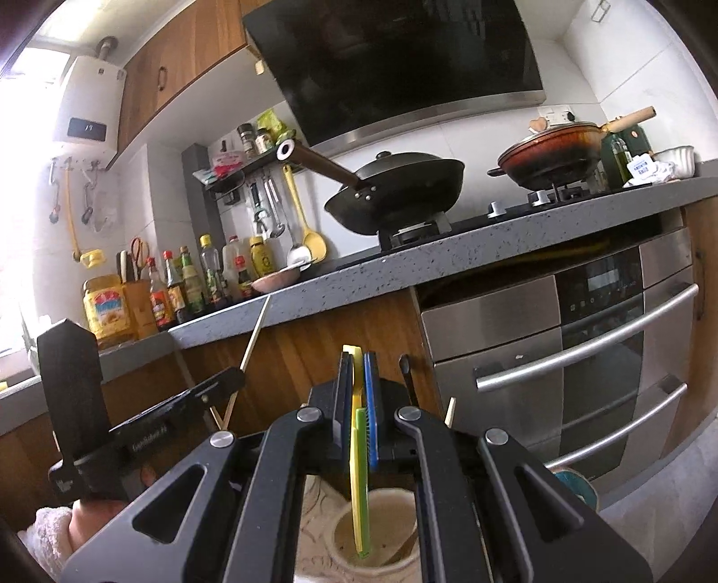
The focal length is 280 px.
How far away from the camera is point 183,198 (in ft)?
3.092

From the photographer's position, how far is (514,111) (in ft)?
2.348

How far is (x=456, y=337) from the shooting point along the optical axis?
35.3 centimetres

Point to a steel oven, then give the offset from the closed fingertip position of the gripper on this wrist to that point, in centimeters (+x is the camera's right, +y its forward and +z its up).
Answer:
[561,341], offset (29.8, 18.6, -3.2)

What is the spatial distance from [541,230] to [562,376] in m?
0.227

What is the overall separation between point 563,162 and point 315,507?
718mm

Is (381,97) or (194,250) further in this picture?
(194,250)

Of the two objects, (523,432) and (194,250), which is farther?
(194,250)

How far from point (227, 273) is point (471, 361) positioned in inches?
31.01

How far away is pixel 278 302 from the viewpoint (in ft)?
1.221

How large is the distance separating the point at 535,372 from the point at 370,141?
0.870m

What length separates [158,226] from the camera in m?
0.799

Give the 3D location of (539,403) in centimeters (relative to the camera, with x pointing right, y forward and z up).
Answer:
(28.7, 33.7, -17.1)

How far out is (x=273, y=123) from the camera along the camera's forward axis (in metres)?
0.811

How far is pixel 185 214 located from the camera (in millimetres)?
946

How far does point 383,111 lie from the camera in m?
0.754

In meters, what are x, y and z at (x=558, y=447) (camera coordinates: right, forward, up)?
(0.367, 0.341, -0.278)

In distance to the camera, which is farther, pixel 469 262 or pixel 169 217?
pixel 169 217
